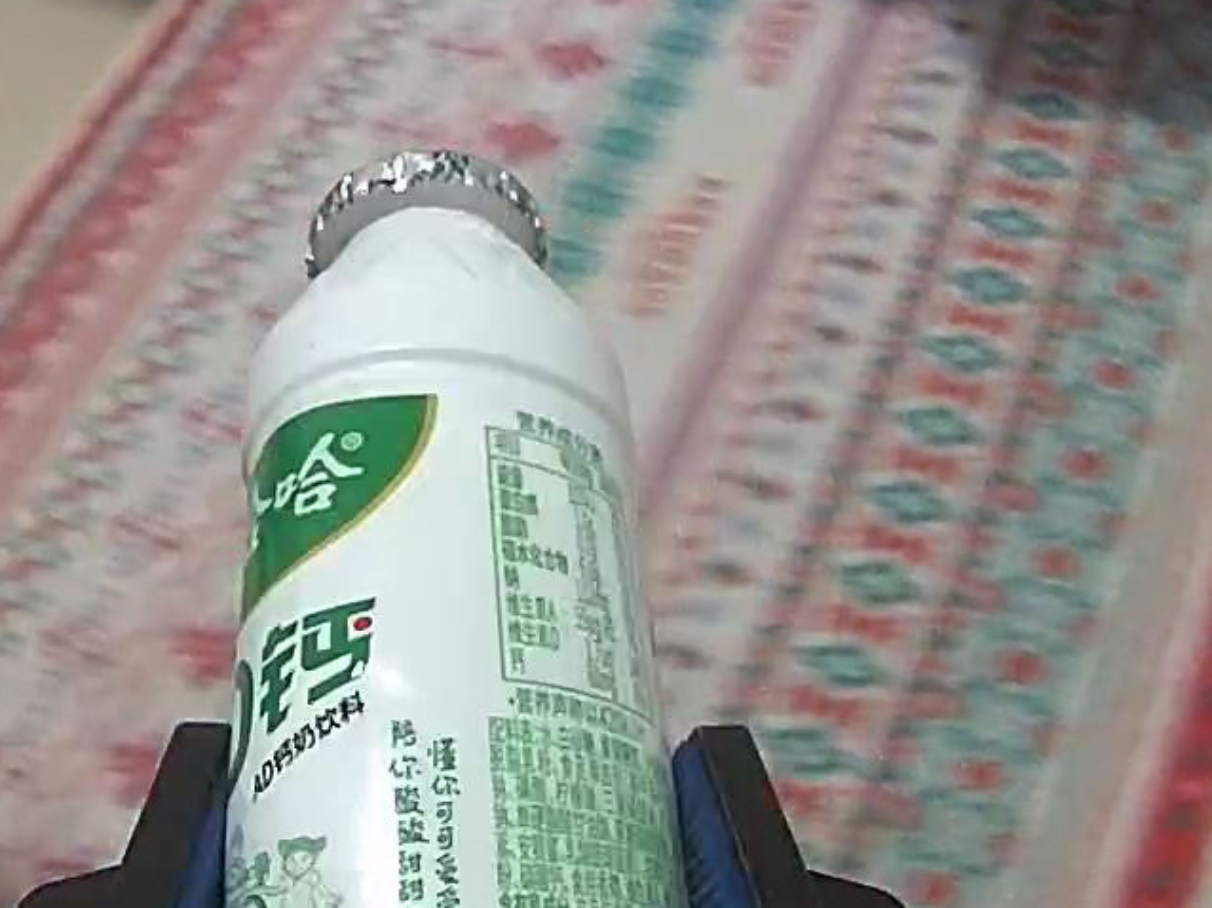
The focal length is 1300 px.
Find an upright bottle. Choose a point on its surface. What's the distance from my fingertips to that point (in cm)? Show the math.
Where the fingertips would meet: at (474, 732), depth ≈ 12.9 cm
Upright bottle: at (462, 743), depth ≈ 9.6 cm
Forward = object depth - fingertip depth = 9.6 - 12.9 = -3.3 cm
Right of the fingertips ≈ -0.1 cm
Down from the fingertips ≈ -0.9 cm
Distance = sqrt(forward^2 + right^2 + down^2) = sqrt((-3.3)^2 + (-0.1)^2 + (-0.9)^2) = 3.4 cm
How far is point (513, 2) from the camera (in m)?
0.313
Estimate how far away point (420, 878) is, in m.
0.089
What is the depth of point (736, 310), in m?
0.255
